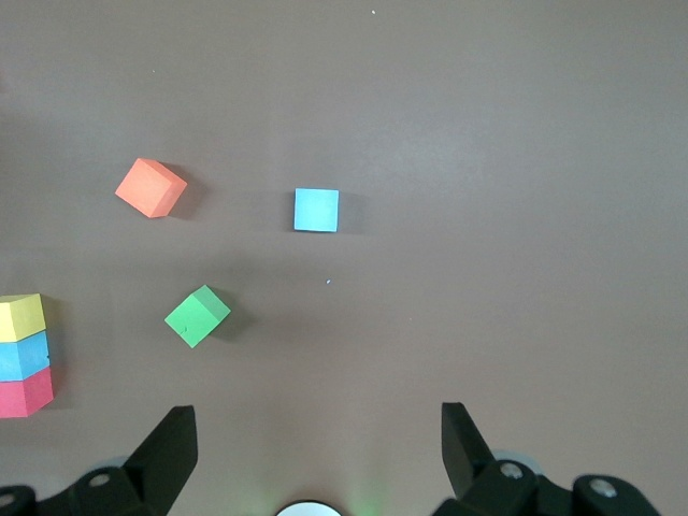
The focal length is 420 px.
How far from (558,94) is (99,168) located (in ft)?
2.33

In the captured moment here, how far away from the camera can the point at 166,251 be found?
658 mm

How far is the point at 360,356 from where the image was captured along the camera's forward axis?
683 mm

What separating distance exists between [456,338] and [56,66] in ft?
2.44

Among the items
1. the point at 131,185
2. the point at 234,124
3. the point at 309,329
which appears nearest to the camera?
the point at 131,185

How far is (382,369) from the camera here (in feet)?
2.25

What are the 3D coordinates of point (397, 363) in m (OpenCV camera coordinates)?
(0.083, 0.172, 0.685)

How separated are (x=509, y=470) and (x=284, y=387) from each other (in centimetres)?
62.6

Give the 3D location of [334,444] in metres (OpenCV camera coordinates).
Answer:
(-0.020, 0.315, 0.706)

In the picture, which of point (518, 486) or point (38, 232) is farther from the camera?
point (38, 232)

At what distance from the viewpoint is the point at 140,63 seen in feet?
2.02

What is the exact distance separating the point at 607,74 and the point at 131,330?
84.4 centimetres

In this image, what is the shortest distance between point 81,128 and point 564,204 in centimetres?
75.6

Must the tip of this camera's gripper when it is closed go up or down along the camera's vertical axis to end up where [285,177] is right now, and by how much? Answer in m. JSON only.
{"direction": "up", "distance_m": 0.186}

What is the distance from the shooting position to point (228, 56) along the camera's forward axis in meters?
0.62

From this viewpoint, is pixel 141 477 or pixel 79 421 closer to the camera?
pixel 141 477

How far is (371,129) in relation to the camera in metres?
0.63

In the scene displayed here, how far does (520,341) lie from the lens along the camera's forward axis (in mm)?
679

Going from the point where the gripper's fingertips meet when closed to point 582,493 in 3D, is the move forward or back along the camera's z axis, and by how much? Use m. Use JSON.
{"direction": "back", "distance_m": 0.070}

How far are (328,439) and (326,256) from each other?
0.31 metres

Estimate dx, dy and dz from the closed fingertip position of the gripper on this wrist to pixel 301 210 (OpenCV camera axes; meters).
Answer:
(-0.053, -0.130, 0.427)

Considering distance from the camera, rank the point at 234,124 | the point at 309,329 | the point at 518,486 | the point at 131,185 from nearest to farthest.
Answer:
the point at 518,486, the point at 131,185, the point at 234,124, the point at 309,329

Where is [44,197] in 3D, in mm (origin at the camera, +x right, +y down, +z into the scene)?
(-473, -98, 645)

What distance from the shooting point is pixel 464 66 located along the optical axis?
0.62 meters

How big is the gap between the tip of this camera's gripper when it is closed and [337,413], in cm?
56.9

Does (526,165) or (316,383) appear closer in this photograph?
(526,165)

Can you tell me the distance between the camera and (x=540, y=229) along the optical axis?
2.140 feet
